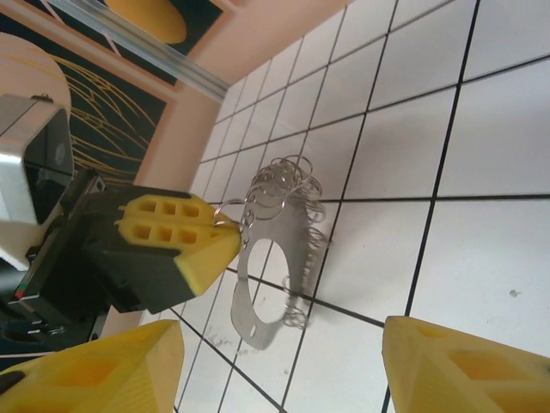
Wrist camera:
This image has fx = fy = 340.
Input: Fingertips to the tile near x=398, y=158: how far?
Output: Approximately 24.4 centimetres.
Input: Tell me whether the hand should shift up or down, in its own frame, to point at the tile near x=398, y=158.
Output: Down.
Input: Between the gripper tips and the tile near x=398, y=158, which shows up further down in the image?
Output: The gripper tips.
